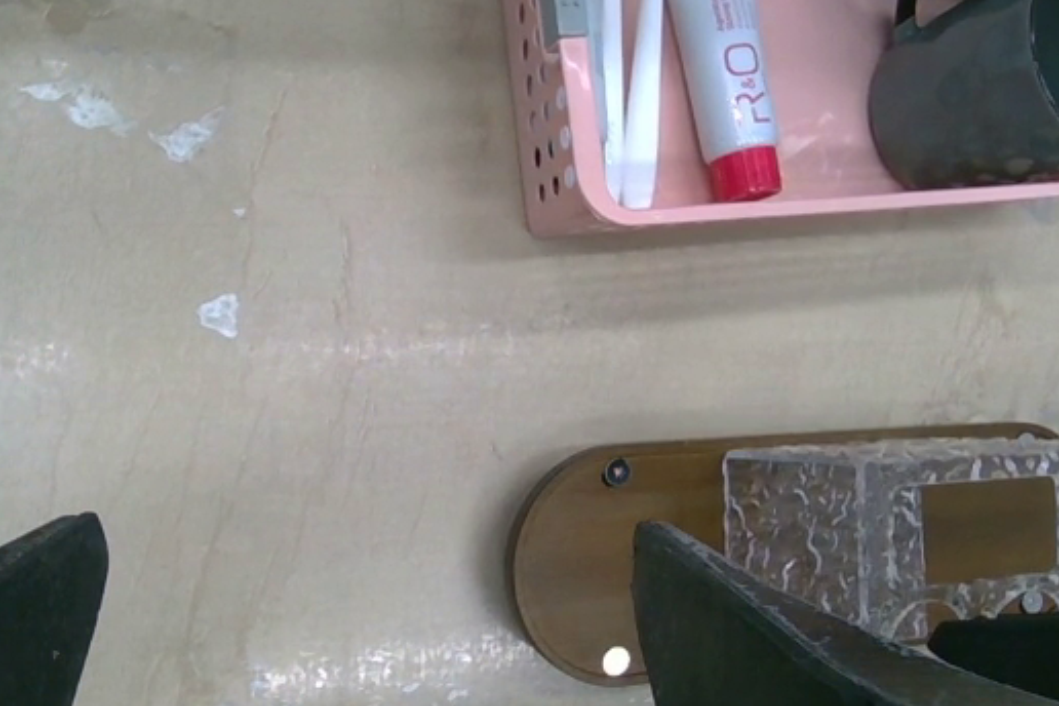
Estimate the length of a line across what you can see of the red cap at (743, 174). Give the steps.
True size ~ 2.7 cm
Edge pixels: (713, 177), (779, 171)
Size in pixels = sqrt((779 - 713)**2 + (177 - 171)**2) = 66 px
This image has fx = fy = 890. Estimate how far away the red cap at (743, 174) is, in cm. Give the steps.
Depth = focal length * true size / size in pixels = 890 * 2.7 / 66 = 36.4 cm
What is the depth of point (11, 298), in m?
0.333
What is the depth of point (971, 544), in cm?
30.9
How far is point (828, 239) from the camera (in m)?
0.425
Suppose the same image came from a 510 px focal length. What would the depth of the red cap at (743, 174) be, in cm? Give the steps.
Depth = focal length * true size / size in pixels = 510 * 2.7 / 66 = 20.9 cm
